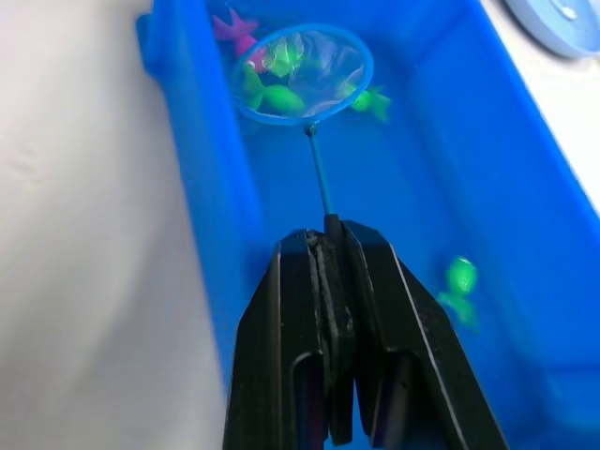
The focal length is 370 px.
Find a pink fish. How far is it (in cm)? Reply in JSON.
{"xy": [238, 32], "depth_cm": 21.7}
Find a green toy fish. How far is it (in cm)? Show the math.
Location: (282, 98)
Endpoints: (243, 82), (293, 113)
Size in pixels = √((293 - 243)² + (113 - 82)²) = 59 px
True size ≈ 3.1 cm
Distance from the camera = focal length × true size / size in pixels = 370 × 3.1 / 59 = 19.4 cm
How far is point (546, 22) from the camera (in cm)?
43.0
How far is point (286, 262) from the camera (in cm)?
7.1
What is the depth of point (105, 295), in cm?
15.1
